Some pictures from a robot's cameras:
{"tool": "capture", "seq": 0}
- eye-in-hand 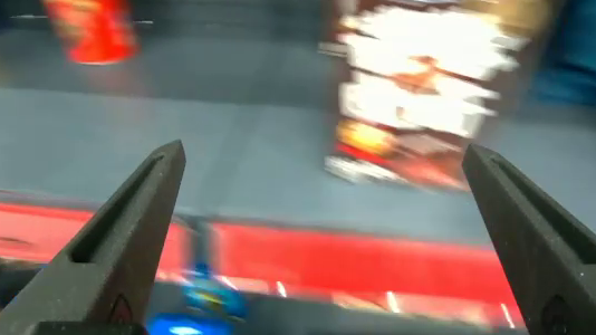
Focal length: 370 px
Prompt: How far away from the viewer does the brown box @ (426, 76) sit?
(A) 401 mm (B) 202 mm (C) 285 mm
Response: (B)

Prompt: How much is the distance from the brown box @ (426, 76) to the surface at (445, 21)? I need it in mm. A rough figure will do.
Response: 30 mm

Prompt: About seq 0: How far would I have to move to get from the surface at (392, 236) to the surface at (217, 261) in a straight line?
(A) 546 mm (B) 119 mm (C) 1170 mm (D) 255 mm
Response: (B)

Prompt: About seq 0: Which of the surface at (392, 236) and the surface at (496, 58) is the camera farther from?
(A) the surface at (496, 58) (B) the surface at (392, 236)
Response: (B)

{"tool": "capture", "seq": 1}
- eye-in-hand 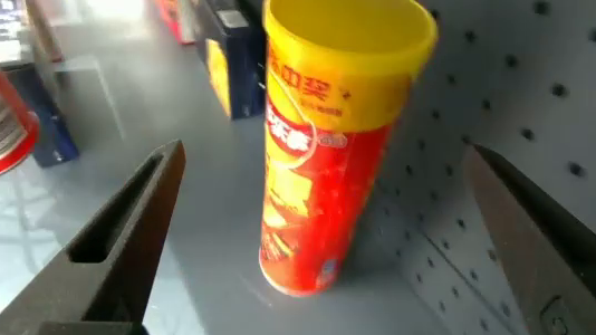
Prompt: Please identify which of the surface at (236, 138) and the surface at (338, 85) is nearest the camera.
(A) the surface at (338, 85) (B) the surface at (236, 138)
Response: (A)

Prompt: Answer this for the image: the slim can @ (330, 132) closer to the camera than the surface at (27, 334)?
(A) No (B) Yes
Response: (A)

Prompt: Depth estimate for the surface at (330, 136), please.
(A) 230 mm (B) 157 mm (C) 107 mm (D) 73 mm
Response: (B)

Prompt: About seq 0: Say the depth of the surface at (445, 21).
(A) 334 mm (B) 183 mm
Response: (B)

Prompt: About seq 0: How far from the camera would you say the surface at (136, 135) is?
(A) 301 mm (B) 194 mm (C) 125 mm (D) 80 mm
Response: (A)

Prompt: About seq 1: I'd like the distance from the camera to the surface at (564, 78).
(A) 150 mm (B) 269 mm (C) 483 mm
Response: (A)

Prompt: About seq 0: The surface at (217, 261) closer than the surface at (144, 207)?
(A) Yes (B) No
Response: (B)

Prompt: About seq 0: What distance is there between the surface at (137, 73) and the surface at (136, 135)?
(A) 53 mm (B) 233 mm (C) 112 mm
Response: (C)

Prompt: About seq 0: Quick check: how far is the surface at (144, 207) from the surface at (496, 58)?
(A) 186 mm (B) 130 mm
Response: (A)

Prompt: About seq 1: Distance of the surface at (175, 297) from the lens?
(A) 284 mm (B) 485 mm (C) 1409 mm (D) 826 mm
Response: (A)

